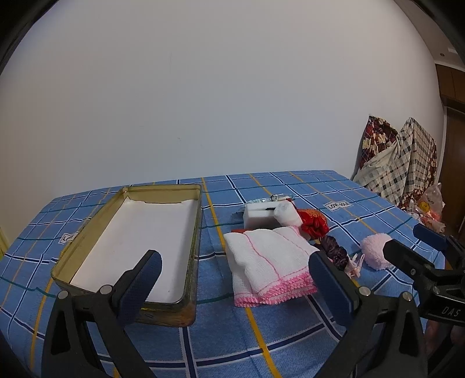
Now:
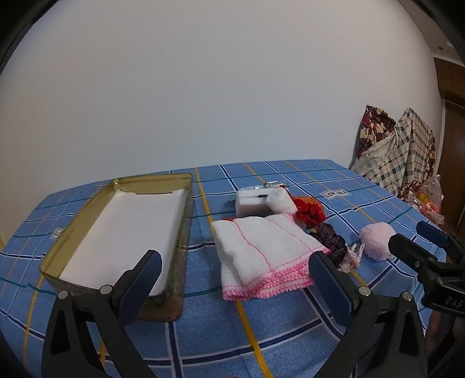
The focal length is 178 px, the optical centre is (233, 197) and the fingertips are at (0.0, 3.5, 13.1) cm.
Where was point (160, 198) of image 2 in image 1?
[169, 208]
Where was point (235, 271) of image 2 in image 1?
[246, 279]
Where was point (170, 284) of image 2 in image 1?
[187, 292]
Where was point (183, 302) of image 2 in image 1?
[196, 309]
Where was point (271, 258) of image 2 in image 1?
[280, 267]
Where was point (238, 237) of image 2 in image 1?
[248, 249]
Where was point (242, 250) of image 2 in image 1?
[253, 261]
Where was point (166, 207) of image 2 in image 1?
[176, 217]
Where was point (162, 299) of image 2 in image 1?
[179, 306]
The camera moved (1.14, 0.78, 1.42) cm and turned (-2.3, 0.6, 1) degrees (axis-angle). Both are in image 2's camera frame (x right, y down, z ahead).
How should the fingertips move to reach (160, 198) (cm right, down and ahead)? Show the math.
Match in image 1: (169, 208)
Lens distortion: small
Without the rotation = (169, 208) rotated by (2.3, -0.6, -1) degrees = (167, 202)
Parallax in x = 167 - 160 = 7 px, too small to triangulate
Depth by eye ≈ 33.1 cm
Right of the camera ≈ -14.4 cm
Down from the camera ≈ 0.1 cm
From the fingertips = (right, down, depth) - fingertips = (-14.4, 0.1, 33.1) - (0.0, 3.5, 13.1) = (-14.4, -3.4, 20.0) cm
If I closed now, would that point be between the fingertips? no
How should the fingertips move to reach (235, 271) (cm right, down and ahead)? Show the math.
Match in image 1: (246, 279)
Lens distortion: too large to triangulate
Depth by eye ≈ 16.5 cm
Right of the camera ≈ 0.2 cm
Down from the camera ≈ 7.2 cm
From the fingertips = (right, down, depth) - fingertips = (0.2, 7.2, 16.5) - (0.0, 3.5, 13.1) = (0.2, 3.7, 3.4) cm
If I closed now, would that point be between the fingertips? no
